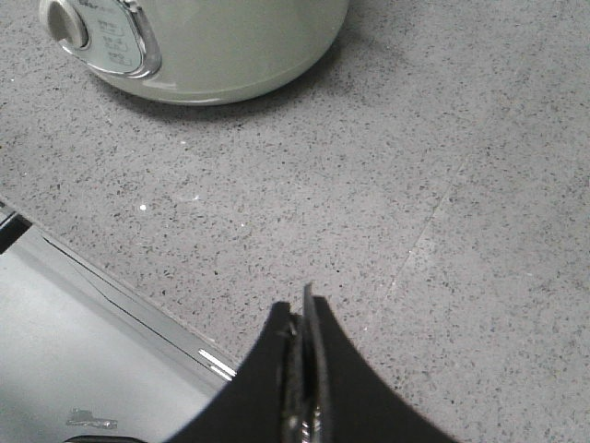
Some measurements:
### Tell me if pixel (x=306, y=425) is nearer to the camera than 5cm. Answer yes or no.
No.

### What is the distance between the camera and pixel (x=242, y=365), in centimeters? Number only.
8.4

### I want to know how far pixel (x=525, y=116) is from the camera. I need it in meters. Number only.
0.374

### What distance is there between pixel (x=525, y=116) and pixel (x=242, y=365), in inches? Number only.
14.5

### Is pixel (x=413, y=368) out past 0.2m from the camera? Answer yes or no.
Yes.

